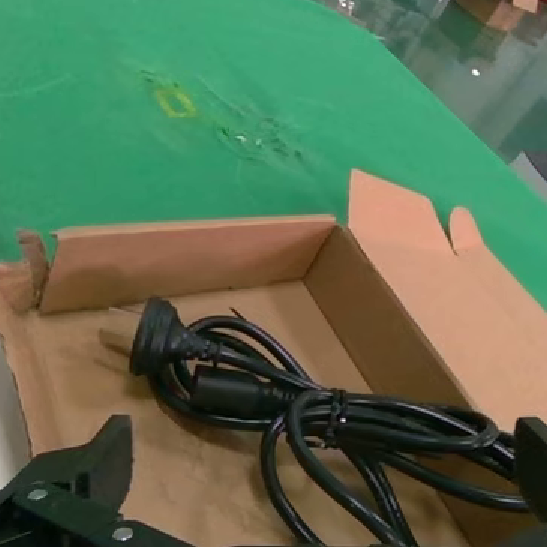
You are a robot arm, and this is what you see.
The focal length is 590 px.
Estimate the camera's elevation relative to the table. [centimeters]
25.3cm
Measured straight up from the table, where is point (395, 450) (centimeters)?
4.1cm
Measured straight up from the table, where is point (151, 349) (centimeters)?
2.9cm
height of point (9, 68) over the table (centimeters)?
0.0cm
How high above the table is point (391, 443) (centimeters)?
4.4cm
